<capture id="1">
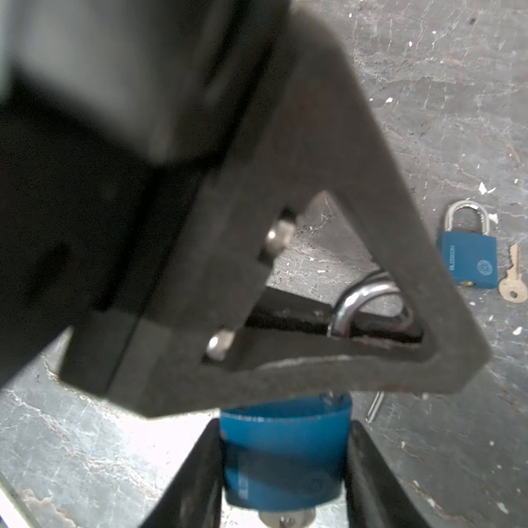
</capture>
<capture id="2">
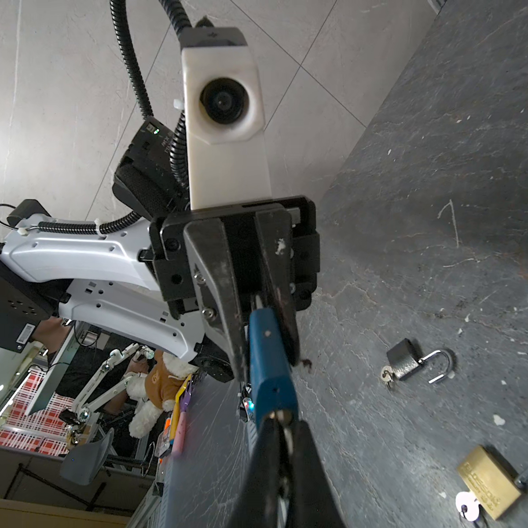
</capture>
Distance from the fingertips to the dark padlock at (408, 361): 0.245 metres.
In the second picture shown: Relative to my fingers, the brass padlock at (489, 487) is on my right.
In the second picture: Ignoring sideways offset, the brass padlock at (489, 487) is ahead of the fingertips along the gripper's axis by 0.056 metres.
